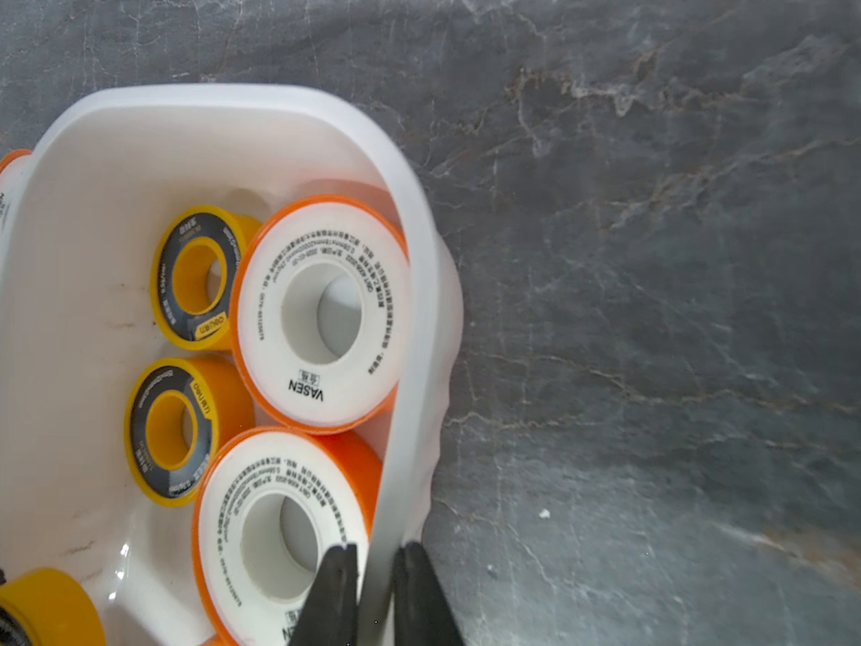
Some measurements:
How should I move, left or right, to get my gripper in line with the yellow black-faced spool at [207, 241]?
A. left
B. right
A
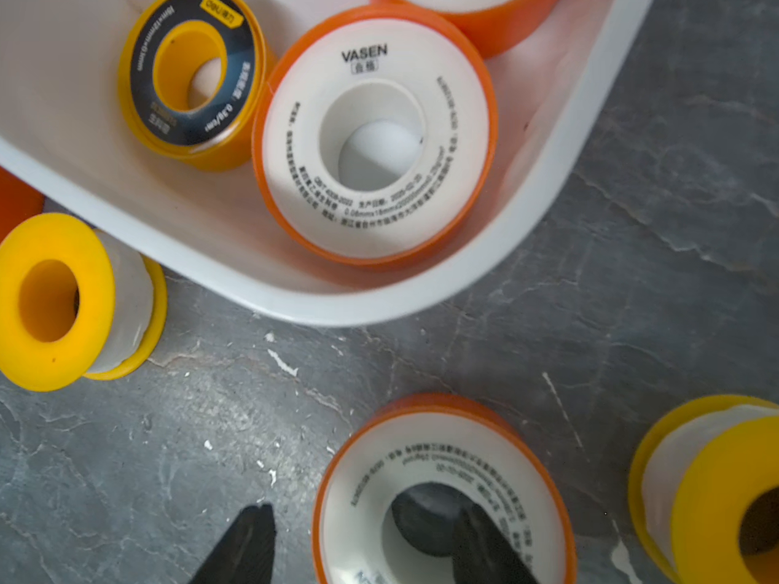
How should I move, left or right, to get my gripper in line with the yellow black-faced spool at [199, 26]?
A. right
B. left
B
